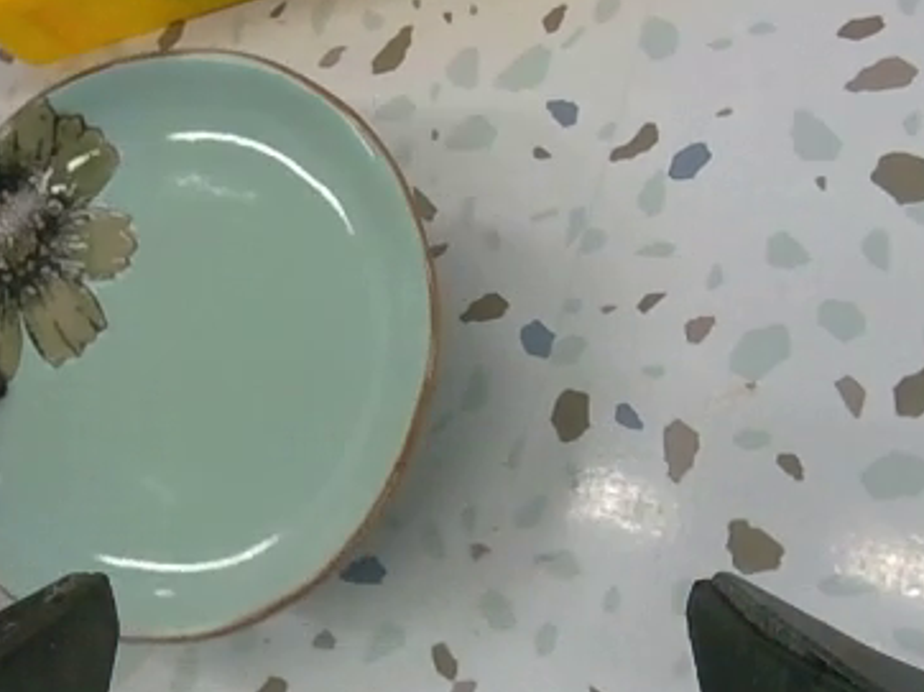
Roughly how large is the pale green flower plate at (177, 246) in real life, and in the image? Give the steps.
True span: about 19.1 cm
Edges: (141, 60), (205, 634)
Span in the image = sqrt((205 - 141)^2 + (634 - 60)^2) = 578 px
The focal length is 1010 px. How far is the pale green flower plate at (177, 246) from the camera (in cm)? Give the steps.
Depth = focal length * true span / span in the image = 1010 * 19.1 / 578 = 33.4 cm
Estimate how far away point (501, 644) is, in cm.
34.6
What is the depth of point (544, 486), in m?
0.352
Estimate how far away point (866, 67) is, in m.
0.329
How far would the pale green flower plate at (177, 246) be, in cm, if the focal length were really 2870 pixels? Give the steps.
Depth = focal length * true span / span in the image = 2870 * 19.1 / 578 = 94.8 cm
